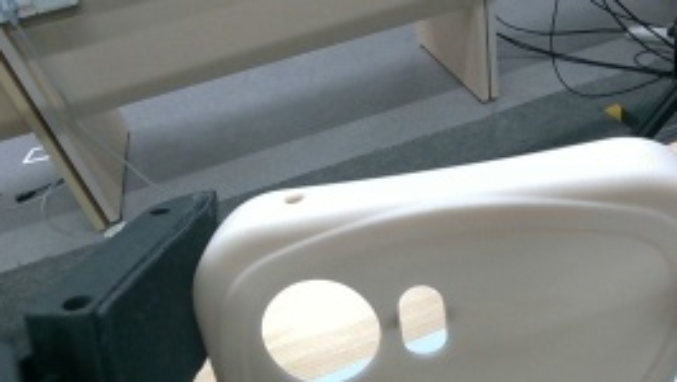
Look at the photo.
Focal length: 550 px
[INFO] camera-nearest of the spot at pixel x=464, y=70 and the spot at pixel x=329, y=52: The spot at pixel x=464, y=70
[INFO] pixel of the cream phone case: x=528, y=245
